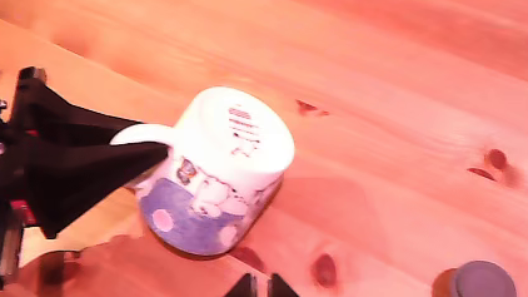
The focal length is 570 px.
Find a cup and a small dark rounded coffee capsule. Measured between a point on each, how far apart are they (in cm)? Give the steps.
Cup: pixel (232, 147), depth ≈ 33.3 cm
Small dark rounded coffee capsule: pixel (482, 287), depth ≈ 33.1 cm
Gap in the image plane ≈ 16.6 cm
Depth gap = 33.3 − 33.1 = 0.2 cm
Distance = √(gap in the image plane² + depth gap²) = √(16.6² + 0.2²) = 16.6 cm
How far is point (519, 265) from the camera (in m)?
0.373
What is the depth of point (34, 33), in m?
0.534
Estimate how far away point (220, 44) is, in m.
0.499
